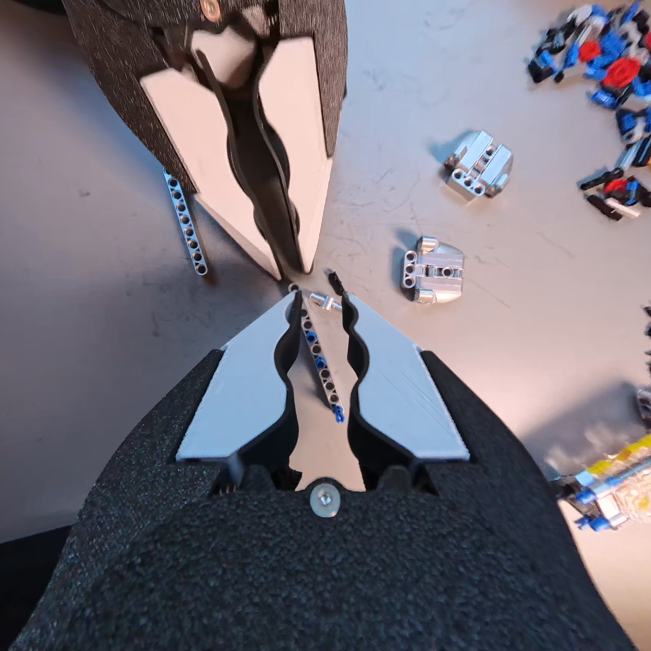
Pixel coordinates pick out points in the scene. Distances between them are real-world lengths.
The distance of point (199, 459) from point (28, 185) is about 0.228m.
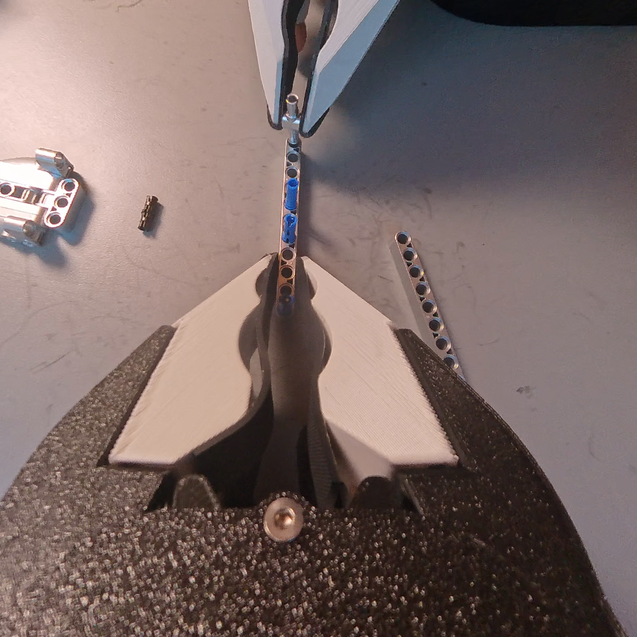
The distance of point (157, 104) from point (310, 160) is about 0.081m.
